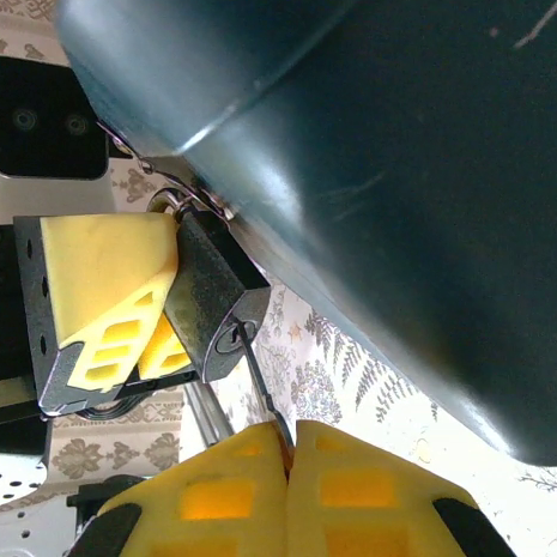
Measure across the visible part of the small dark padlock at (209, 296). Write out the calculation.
Actual size ≈ 2.5 cm
Opposite edges: (170, 290), (266, 306)
Size in the image = √((266 - 170)² + (306 - 290)²) = 97 px
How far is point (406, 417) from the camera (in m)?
0.221
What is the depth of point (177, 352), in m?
0.141
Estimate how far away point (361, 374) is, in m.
0.260
